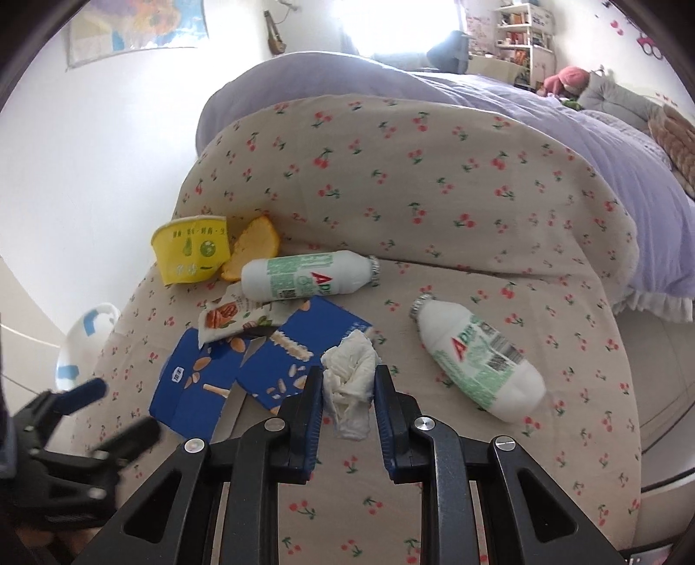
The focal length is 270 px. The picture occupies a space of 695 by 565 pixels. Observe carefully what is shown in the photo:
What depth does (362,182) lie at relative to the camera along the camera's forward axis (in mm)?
201

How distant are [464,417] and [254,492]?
153mm

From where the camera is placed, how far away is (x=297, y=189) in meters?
0.214

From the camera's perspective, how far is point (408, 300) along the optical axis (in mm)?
227

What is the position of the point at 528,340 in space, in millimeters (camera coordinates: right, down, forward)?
(147, 29, 184)

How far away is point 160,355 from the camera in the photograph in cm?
22.0

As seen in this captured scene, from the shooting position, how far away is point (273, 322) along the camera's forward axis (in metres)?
0.209

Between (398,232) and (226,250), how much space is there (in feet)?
0.568

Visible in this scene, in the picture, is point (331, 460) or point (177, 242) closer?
point (331, 460)

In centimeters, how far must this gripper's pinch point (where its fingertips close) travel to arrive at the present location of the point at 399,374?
6.8

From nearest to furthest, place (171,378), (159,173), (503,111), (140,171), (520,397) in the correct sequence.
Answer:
1. (520,397)
2. (171,378)
3. (503,111)
4. (140,171)
5. (159,173)

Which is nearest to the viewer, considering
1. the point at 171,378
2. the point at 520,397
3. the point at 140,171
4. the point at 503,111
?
the point at 520,397

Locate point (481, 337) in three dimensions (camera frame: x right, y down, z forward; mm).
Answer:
(90, 22, 167)

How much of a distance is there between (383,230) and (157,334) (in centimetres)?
25.9

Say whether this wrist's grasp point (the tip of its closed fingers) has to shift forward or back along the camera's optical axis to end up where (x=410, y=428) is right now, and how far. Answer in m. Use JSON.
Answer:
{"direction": "back", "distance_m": 0.055}

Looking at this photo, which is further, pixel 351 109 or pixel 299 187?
pixel 299 187

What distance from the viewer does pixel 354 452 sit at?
15.5cm

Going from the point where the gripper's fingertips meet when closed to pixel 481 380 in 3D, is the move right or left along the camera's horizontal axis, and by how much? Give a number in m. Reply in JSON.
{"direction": "right", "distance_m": 0.084}

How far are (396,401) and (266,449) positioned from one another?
0.151ft

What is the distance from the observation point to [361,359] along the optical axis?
0.117m

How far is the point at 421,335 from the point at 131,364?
296 mm

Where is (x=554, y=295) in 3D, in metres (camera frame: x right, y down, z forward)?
(0.199, -0.010, 0.204)

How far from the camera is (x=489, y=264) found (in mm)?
219

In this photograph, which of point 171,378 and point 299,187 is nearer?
point 171,378

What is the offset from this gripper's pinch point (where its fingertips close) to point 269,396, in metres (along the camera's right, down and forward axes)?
(-0.053, 0.023, 0.032)

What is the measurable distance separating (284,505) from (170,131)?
4.111ft

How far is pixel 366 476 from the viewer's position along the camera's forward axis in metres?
0.144
